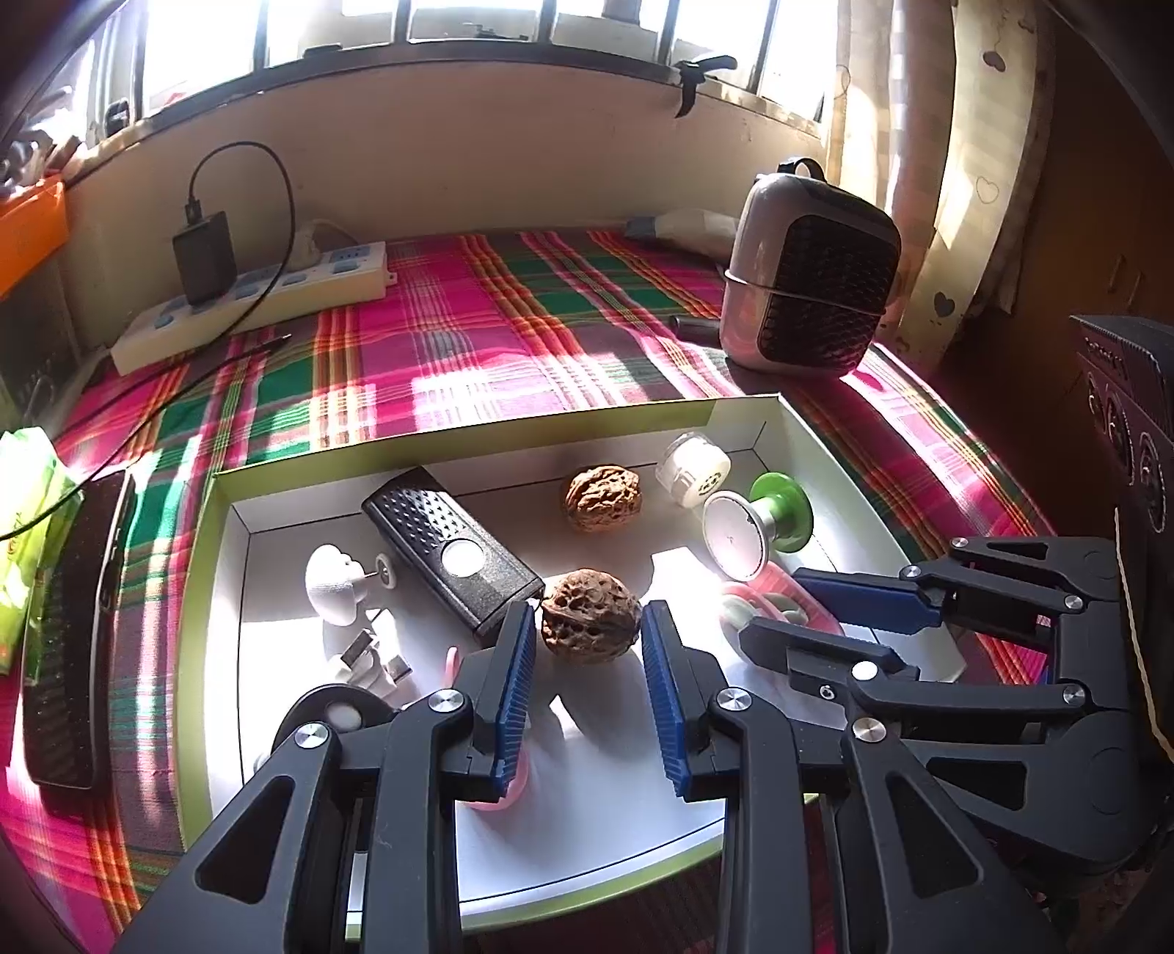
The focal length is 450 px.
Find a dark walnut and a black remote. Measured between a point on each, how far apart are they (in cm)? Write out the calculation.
Dark walnut: at (589, 617), depth ≈ 11.1 cm
Black remote: at (448, 547), depth ≈ 13.5 cm
Difference across the image ≈ 4.6 cm
Depth difference = 13.5 - 11.1 = 2.4 cm
Total distance = √(difference across the image² + depth difference²) = √(4.6² + 2.4²) = 5.2 cm
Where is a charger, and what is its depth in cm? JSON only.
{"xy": [250, 309], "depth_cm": 23.9}
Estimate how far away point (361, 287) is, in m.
0.274
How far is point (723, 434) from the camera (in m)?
0.203
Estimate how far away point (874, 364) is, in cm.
33.9
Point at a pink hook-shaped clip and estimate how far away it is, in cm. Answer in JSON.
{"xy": [771, 595], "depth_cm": 14.9}
